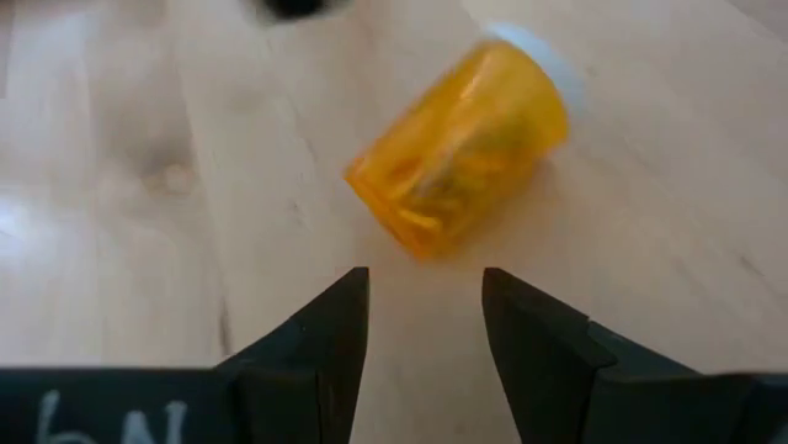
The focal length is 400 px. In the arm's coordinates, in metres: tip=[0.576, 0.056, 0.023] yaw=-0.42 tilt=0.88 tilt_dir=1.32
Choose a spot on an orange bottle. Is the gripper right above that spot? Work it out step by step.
Orange bottle: at (462, 141)
Going straight down, the gripper lands at: (440, 314)
Gap right in the picture ≈ 0.012 m
Gap up in the picture ≈ 0.042 m
Picture right, in the arm's axes = (cos(yaw), sin(yaw)) = (cos(-0.42), sin(-0.42)) = (0.913, -0.408)
Picture up, in the arm's axes = (-sin(yaw), cos(yaw)) = (0.408, 0.913)
Move = gap right × picture right + gap up × picture up = 0.012 × (0.913, -0.408) + 0.042 × (0.408, 0.913) = (0.028, 0.033) m
Goal = tip + move = (0.576, 0.056) + (0.028, 0.033) = (0.604, 0.089) m
Distance to move = √(0.028² + 0.033²) = 0.043 m
Lined up (within 0.02 m)? 0.043 ≥ 0.02, so no
